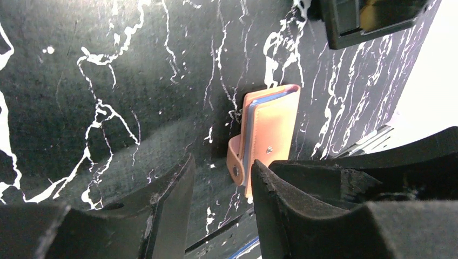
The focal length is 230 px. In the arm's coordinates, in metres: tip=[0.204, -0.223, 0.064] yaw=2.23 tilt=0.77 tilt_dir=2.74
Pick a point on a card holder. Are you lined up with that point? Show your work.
Card holder: pixel (261, 143)
Spot straight below the gripper: (180, 130)
Gap right in the image ≈ 0.071 m
Gap up in the image ≈ -0.031 m
Image right, in the arm's axes = (cos(yaw), sin(yaw)) = (cos(2.23), sin(2.23)) = (-0.612, 0.790)
Image up, in the arm's axes = (-sin(yaw), cos(yaw)) = (-0.790, -0.612)
Move = gap right × image right + gap up × image up = 0.071 × (-0.612, 0.790) + (-0.031) × (-0.790, -0.612) = (-0.019, 0.075) m
Target = tip + move = (0.204, -0.223) + (-0.019, 0.075) = (0.185, -0.148) m
Length of the move = √((-0.019)² + 0.075²) = 0.077 m
Lined up (within 0.02 m)? 0.077 ≥ 0.02, so no
